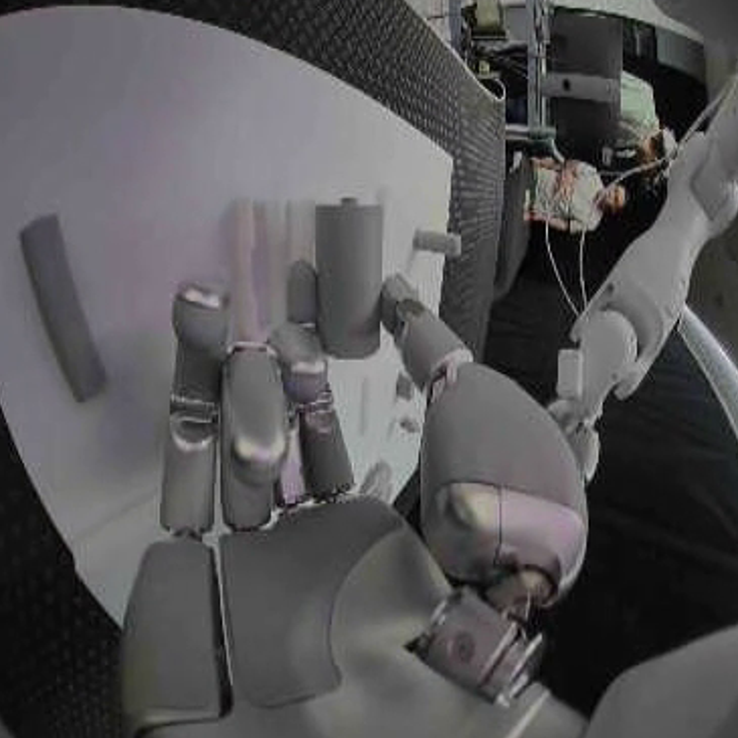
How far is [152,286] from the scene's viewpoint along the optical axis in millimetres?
84

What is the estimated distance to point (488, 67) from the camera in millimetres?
957

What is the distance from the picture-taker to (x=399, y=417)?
31.9 cm

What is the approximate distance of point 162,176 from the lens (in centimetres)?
7.4

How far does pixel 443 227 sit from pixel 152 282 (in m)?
0.298

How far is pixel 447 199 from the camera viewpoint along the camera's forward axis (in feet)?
0.952

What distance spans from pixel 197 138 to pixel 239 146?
2.1 centimetres

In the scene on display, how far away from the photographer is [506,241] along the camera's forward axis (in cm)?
123.5

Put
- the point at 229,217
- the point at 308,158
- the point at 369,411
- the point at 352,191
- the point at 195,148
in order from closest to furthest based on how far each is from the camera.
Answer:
the point at 195,148, the point at 229,217, the point at 308,158, the point at 352,191, the point at 369,411

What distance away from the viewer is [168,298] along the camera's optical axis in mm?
92

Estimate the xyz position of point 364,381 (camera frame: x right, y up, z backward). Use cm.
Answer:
(-0.3, -0.8, -23.3)

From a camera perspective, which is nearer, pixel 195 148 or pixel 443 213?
pixel 195 148

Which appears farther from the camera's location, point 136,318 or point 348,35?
point 348,35

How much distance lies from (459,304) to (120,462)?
1.480ft

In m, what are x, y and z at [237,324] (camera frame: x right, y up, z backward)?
(-0.064, 0.017, -0.122)

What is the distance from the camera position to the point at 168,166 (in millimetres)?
75

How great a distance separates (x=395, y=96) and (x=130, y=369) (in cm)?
23.2

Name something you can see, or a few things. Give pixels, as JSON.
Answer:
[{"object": "grey bar", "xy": [61, 308]}]
